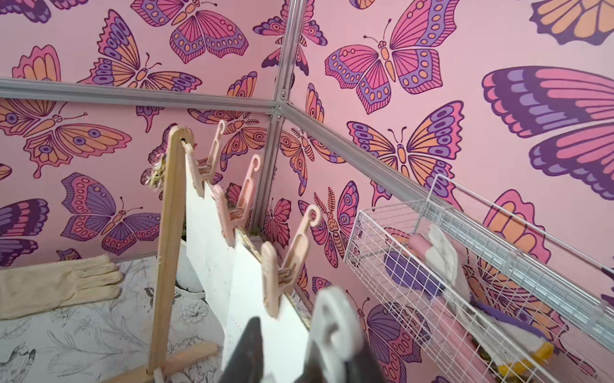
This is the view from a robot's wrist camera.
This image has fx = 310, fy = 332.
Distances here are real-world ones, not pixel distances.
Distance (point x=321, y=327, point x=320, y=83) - 71 cm.
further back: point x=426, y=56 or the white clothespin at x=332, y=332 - Point x=426, y=56.
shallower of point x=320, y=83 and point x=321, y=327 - Point x=321, y=327.
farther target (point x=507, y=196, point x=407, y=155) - Point x=407, y=155.
